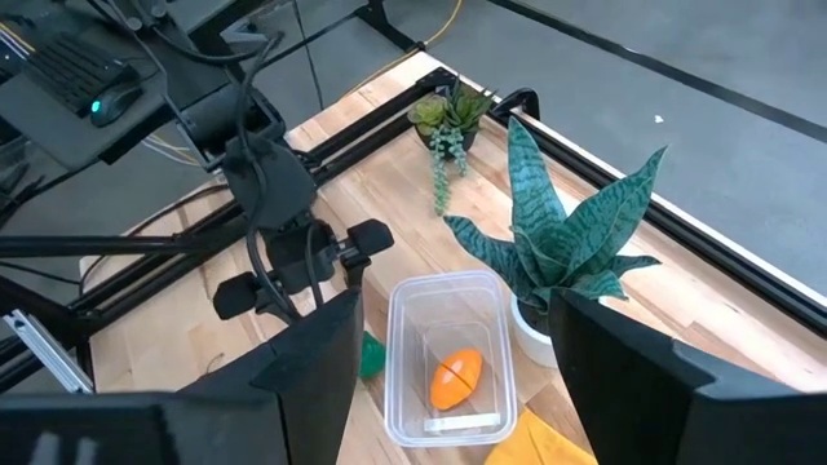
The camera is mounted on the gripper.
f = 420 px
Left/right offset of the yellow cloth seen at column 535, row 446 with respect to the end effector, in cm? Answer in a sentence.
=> Seen from the wrist camera, the yellow cloth seen at column 535, row 446 is offset from the fingertips by 10.1 centimeters to the right.
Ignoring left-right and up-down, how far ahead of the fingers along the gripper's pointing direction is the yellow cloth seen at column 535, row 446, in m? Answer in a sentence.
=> The yellow cloth seen at column 535, row 446 lies ahead of the gripper tips, along the gripper axis, by 0.215 meters.
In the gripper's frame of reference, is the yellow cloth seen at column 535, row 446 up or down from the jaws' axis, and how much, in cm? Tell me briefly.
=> Go 28.5 centimeters down.
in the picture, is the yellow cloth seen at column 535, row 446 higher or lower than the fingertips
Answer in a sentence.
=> In the picture, the yellow cloth seen at column 535, row 446 appears lower than the fingertips.
